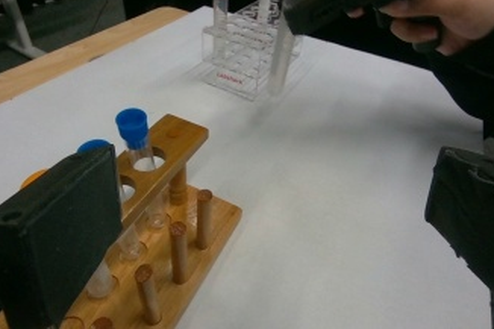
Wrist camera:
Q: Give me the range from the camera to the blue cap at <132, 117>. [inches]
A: 7.0 in
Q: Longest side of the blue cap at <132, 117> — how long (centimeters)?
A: 2.0 cm
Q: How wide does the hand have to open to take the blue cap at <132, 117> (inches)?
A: 0.6 in
